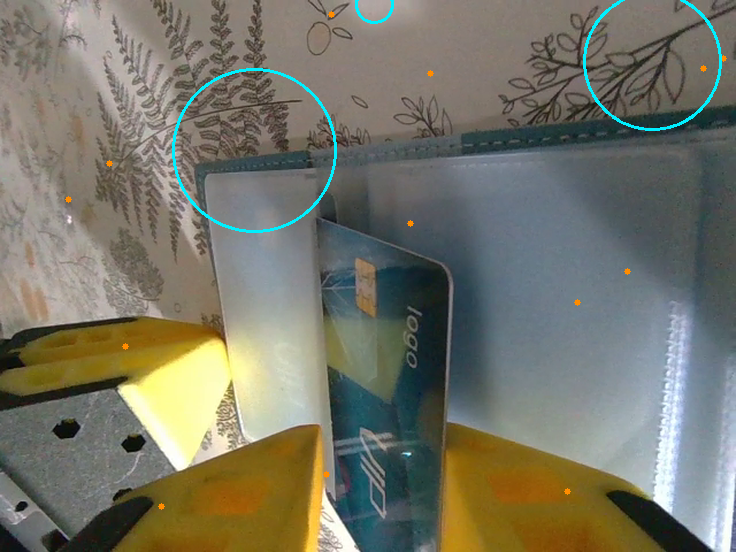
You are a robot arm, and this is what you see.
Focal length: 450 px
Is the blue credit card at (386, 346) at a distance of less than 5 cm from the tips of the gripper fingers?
yes
